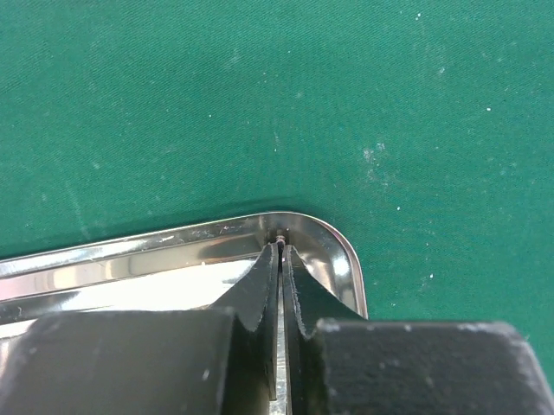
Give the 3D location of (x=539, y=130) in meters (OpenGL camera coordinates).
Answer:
(0.102, 0.033, -0.134)

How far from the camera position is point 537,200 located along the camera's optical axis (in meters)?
0.14

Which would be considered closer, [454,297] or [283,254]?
[283,254]

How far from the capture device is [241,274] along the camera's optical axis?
145 millimetres

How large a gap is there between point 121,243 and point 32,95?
66mm

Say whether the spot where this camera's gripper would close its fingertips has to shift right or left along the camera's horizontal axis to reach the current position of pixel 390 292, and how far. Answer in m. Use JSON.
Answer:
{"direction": "right", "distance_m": 0.049}

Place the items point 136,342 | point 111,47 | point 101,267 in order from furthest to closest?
1. point 101,267
2. point 111,47
3. point 136,342

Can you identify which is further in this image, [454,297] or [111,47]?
[454,297]

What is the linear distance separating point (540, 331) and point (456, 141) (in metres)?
0.10

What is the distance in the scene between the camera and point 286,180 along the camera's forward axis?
0.454 feet

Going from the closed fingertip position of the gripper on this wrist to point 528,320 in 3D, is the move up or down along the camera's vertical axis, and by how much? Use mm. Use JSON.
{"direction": "down", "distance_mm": 33}

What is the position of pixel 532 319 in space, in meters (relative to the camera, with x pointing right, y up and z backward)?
(0.117, -0.050, -0.157)

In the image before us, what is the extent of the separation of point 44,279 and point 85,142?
64mm

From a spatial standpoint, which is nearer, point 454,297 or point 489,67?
point 489,67

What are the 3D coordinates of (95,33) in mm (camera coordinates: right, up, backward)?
(-69, 66, -124)

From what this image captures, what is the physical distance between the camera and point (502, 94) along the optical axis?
13.1cm

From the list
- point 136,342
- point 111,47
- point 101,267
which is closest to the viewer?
point 136,342

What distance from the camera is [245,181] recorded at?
0.14m

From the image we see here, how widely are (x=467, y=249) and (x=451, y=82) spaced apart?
7.0 cm

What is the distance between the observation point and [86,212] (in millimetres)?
141

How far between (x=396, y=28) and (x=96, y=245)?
0.482 feet

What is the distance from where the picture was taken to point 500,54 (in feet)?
0.42

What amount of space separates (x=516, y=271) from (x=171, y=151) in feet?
0.52

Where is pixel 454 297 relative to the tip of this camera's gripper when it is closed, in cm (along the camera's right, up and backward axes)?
(7.9, -2.1, -0.4)

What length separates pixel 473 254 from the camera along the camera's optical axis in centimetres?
14.8

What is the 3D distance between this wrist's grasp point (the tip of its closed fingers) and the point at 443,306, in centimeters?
7.9

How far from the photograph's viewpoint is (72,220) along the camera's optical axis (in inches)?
5.58
